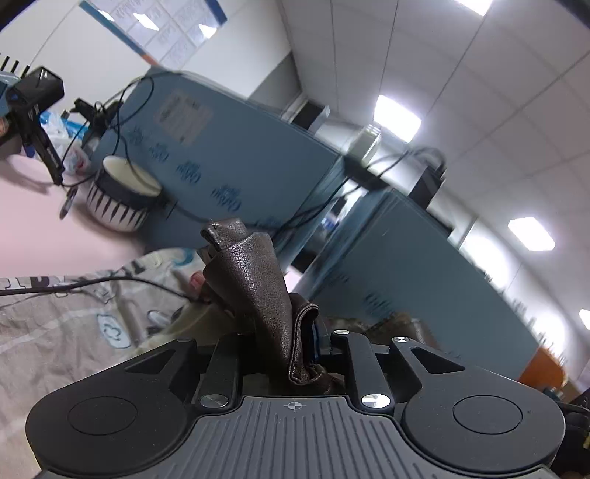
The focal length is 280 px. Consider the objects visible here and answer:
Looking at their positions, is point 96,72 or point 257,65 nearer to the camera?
point 96,72

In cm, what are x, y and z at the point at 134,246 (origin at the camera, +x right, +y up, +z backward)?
(-23.6, 1.1, -34.8)

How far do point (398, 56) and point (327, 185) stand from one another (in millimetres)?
2396

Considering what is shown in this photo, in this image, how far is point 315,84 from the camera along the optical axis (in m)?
3.326

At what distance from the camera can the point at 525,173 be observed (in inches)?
75.13

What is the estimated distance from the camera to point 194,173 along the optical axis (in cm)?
38.6

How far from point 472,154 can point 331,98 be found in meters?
2.107

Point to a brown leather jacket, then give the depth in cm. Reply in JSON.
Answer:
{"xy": [258, 287], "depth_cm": 9.4}

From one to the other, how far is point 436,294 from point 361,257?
12.3 centimetres

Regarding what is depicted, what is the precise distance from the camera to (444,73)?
1675mm

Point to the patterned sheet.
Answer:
[55,331]

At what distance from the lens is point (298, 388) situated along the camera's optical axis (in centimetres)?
9.2

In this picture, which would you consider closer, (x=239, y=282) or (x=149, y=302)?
(x=239, y=282)

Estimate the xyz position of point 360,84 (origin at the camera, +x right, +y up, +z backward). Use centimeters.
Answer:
(70.8, 195.3, -268.2)

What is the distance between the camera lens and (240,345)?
0.302 feet

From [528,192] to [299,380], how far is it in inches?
125.83

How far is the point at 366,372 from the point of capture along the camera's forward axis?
2.87 inches

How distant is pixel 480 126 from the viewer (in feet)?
6.297

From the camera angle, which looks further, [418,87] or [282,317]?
[418,87]
